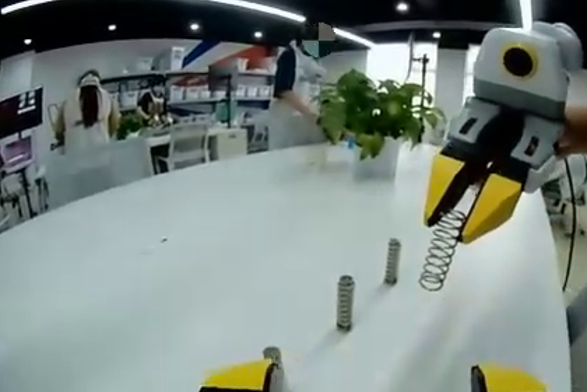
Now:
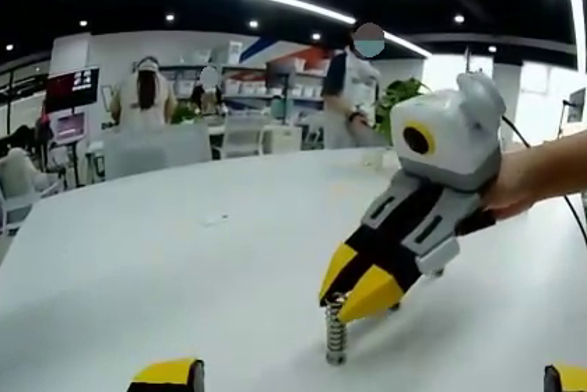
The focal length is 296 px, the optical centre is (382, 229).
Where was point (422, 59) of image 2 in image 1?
[366, 50]
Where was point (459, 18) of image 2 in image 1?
[401, 7]
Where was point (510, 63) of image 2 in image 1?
[455, 48]
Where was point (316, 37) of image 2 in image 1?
[258, 35]
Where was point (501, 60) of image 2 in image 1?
[445, 45]
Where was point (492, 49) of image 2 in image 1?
[436, 35]
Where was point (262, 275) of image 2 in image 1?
[203, 304]
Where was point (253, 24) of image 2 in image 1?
[194, 27]
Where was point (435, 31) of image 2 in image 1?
[377, 21]
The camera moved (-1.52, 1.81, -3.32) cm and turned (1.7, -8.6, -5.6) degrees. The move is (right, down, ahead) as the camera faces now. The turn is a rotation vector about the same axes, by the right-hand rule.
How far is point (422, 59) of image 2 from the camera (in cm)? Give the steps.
In image 1: (366, 50)
Lens distortion: too large to triangulate
Estimated depth ≈ 523.3 cm
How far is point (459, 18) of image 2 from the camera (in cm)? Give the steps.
In image 1: (401, 7)
Lens distortion: too large to triangulate
Estimated depth ≈ 377.5 cm
